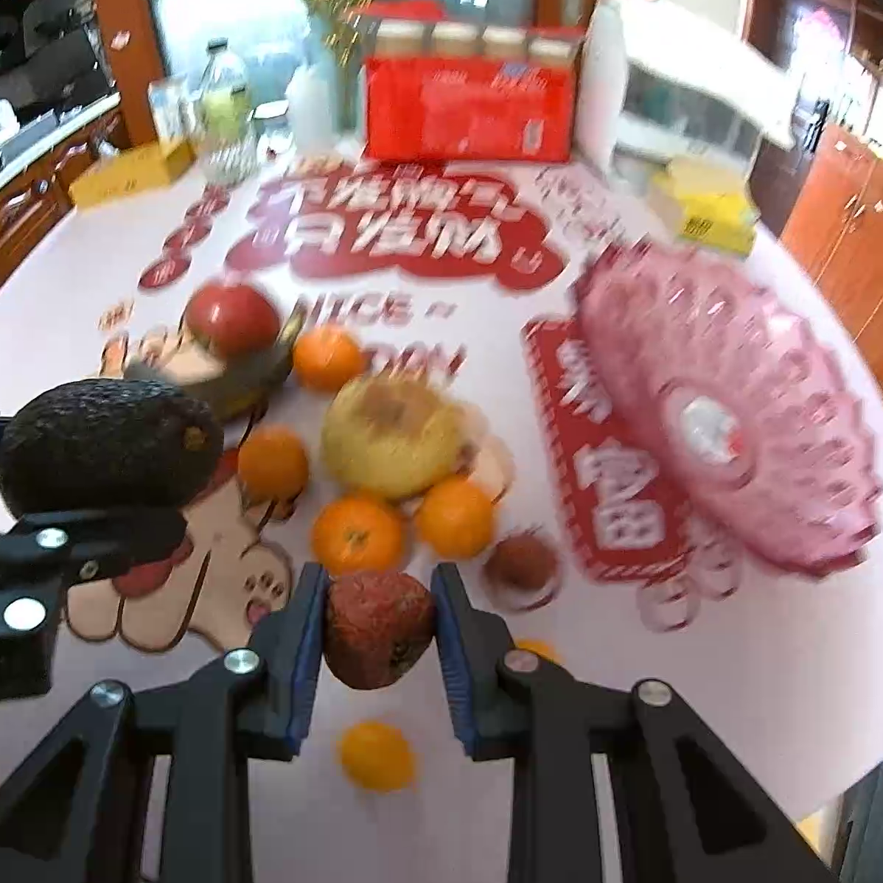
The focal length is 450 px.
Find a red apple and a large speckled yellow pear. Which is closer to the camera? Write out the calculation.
Red apple: pixel (233, 317), depth ~ 26.1 cm
Large speckled yellow pear: pixel (391, 434), depth ~ 20.4 cm
Compare the depths: 20.4 < 26.1
Answer: large speckled yellow pear
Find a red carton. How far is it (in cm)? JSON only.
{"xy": [466, 116], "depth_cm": 43.0}
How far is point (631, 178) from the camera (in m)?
0.45
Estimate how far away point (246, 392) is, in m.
0.26
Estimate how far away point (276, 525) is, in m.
0.24
